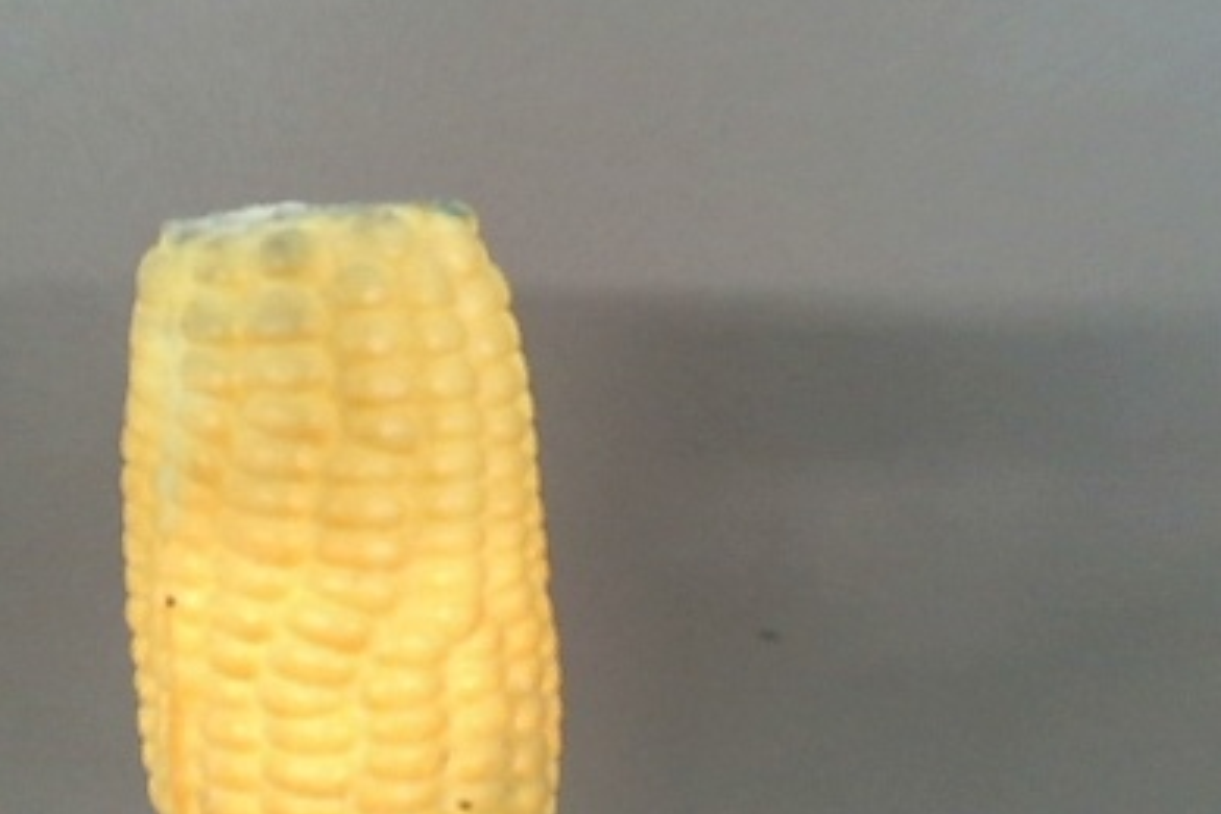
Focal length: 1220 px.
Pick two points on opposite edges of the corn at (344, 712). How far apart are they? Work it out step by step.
True span: about 4.1 cm
Opposite edges: (143, 732), (554, 692)
Span in the image = sqrt((554 - 143)^2 + (732 - 692)^2) = 413 px
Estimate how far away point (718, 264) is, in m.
0.24
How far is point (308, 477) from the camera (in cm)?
10.6
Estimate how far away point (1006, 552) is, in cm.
25.9
